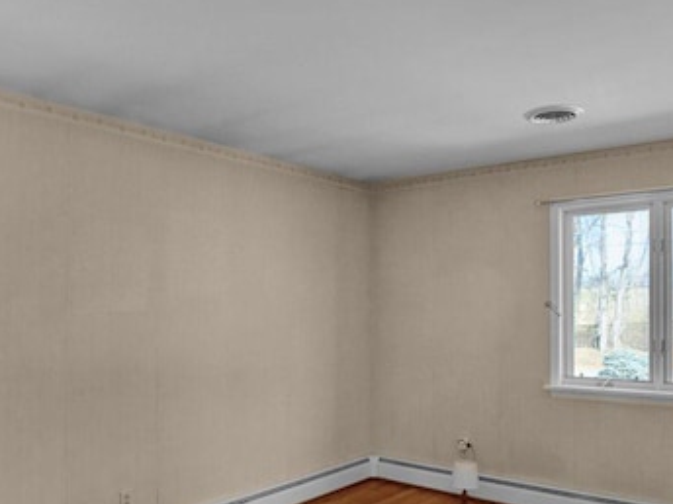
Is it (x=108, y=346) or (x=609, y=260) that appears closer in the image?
(x=108, y=346)

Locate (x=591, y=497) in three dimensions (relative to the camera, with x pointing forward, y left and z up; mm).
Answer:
(4065, -1700, -1637)

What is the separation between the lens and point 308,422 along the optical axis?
15.3ft

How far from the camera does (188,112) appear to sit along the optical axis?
11.2 ft

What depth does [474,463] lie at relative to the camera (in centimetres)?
438

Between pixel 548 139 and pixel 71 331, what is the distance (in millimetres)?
2987

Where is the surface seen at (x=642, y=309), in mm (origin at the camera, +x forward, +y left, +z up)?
(4070, -1984, -381)

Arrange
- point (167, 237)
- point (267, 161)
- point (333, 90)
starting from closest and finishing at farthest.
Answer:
point (333, 90) < point (167, 237) < point (267, 161)

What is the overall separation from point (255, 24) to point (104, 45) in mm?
645

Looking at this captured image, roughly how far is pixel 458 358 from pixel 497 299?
0.55 m

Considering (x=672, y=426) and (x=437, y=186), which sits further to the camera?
(x=437, y=186)

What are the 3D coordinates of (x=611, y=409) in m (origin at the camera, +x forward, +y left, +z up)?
(4.07, -1.81, -1.04)

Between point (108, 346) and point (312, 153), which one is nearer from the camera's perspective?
point (108, 346)

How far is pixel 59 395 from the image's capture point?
317 centimetres

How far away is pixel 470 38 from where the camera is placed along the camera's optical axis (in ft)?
8.23

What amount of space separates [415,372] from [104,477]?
257 centimetres

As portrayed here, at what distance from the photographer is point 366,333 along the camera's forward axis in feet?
17.4

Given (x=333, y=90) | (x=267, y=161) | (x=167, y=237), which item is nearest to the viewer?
(x=333, y=90)

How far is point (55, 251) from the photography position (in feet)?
10.5

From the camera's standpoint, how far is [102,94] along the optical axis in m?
3.15

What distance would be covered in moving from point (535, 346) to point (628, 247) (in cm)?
91

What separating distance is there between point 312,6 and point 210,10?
36cm

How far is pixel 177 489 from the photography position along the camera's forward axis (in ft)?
12.0
